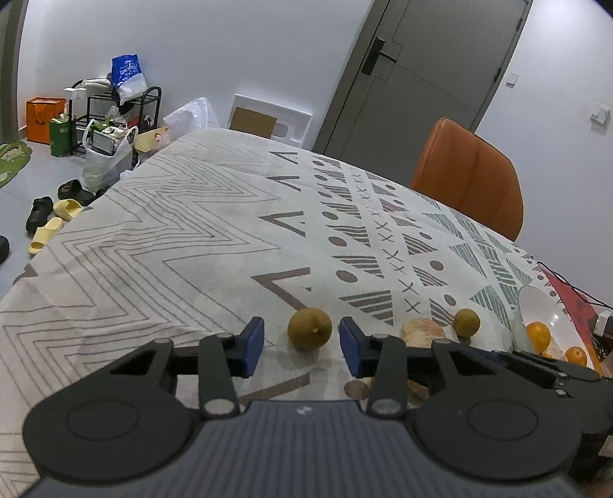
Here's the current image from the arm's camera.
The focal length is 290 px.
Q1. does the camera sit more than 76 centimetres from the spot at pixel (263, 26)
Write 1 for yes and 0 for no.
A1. 1

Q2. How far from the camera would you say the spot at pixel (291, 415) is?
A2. about 5.6 centimetres

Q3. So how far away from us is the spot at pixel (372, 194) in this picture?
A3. about 39.2 centimetres

